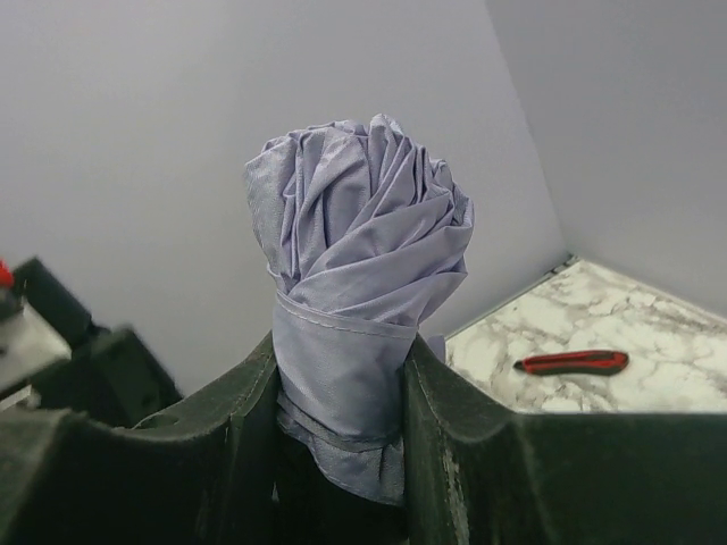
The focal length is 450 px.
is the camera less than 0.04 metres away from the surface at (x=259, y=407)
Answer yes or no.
No.
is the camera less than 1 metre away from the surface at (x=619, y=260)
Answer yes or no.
Yes.
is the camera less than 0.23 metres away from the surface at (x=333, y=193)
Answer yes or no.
Yes.
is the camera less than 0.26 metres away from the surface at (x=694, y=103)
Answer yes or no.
No.
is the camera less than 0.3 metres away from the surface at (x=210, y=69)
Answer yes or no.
No.
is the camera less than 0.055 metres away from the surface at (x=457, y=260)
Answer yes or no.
No.
